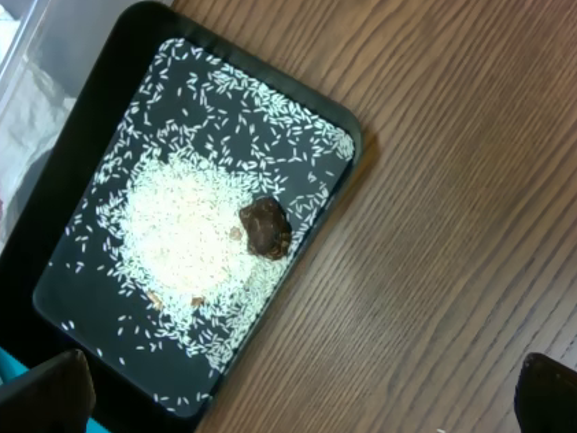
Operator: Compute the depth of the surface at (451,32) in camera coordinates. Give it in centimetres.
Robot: Roughly 28.8 cm
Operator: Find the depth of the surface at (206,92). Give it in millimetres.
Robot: Roughly 326 mm
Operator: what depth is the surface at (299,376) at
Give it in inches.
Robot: Roughly 12.7 in
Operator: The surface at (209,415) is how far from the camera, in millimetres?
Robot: Roughly 342 mm
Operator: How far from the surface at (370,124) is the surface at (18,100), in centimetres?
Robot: Roughly 24.0 cm
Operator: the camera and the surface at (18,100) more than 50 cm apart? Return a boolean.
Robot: False
